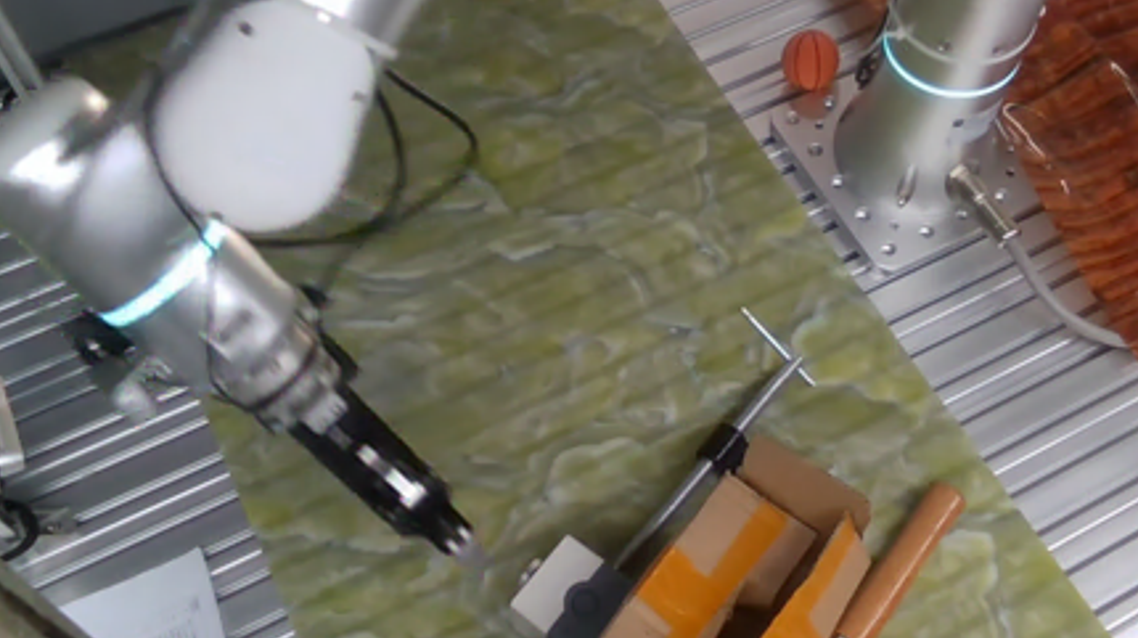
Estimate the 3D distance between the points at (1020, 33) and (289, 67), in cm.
64.8
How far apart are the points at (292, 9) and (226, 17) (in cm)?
4.2
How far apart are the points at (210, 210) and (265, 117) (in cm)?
5.9
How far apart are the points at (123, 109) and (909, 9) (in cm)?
64.3
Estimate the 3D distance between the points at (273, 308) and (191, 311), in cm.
5.3
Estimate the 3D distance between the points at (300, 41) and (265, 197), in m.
0.08
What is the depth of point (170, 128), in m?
0.63
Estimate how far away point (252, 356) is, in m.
0.79
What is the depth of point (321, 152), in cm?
65.0
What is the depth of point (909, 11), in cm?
103.9
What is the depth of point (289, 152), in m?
0.64
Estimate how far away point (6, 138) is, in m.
0.69
